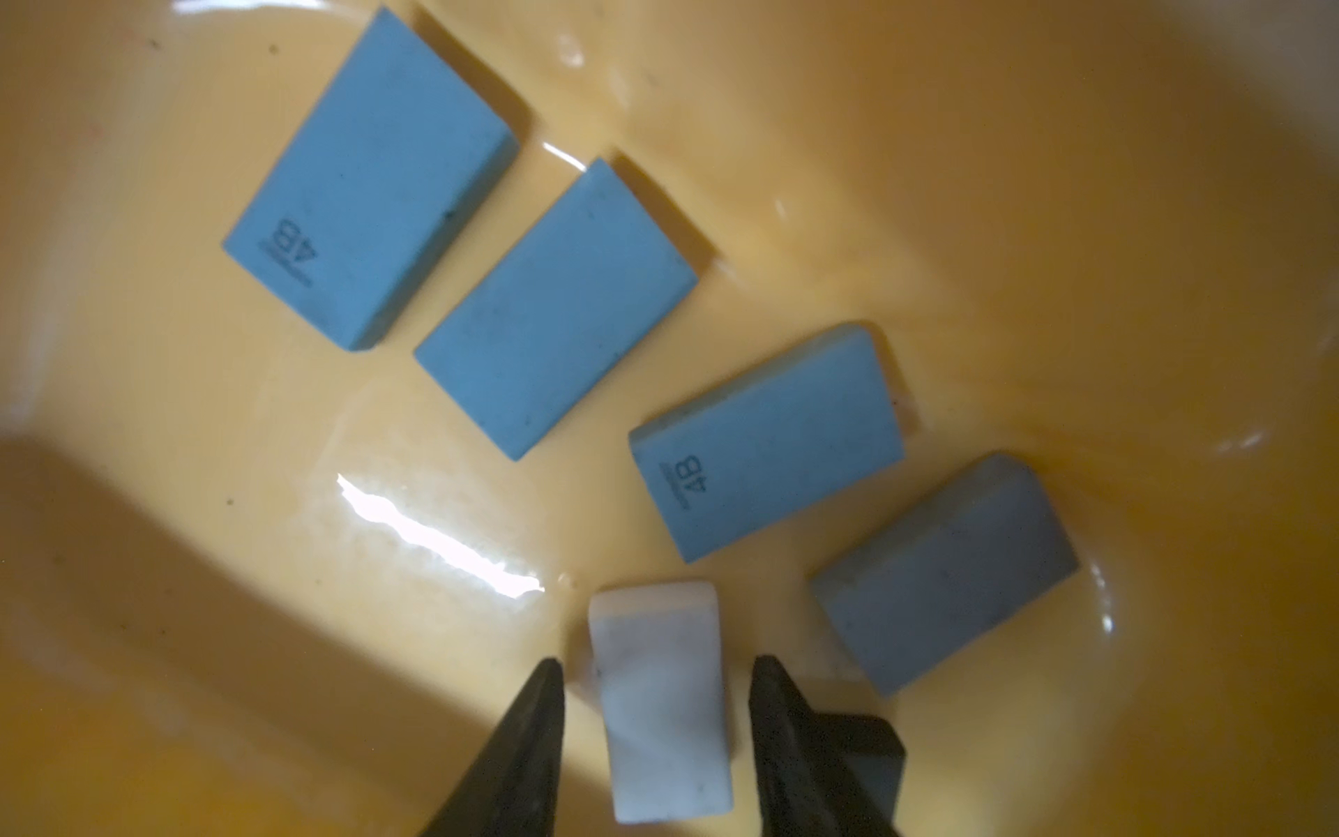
Operator: Poking the white eraser near 653,626 so it drifts toward the dark grey eraser near 973,553: left or right side, as the camera sees it?
Robot: left
Operator: If the camera were pointing due south, would the white eraser near 653,626 be east or west of the dark grey eraser near 973,553?
Robot: east
